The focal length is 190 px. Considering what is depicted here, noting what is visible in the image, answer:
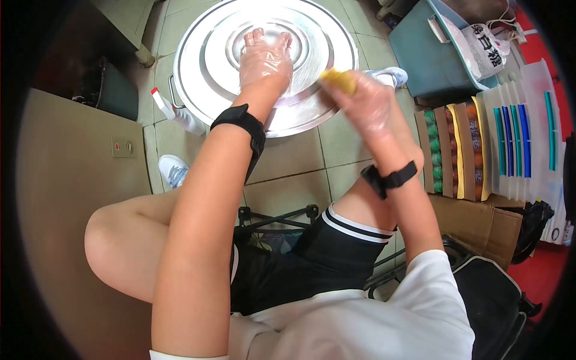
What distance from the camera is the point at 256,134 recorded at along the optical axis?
7.69 inches

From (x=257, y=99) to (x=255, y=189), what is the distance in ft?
1.434

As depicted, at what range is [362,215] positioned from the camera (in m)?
0.360

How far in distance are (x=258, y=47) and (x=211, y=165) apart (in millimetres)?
206

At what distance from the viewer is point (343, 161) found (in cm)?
67.3

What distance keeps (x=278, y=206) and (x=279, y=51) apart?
494 millimetres

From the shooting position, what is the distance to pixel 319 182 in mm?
656

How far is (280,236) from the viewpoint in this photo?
0.441 meters

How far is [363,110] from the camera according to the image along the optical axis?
25.6 centimetres

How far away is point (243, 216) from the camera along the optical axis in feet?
1.985

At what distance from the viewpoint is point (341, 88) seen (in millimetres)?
251

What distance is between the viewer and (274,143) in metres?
0.613

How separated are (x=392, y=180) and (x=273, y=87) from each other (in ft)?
0.762

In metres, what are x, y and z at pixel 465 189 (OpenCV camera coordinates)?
(0.723, 0.050, 0.537)

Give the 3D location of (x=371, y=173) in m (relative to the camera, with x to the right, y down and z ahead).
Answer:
(0.139, -0.008, 0.321)

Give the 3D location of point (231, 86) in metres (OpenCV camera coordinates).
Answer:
(-0.105, -0.147, 0.258)
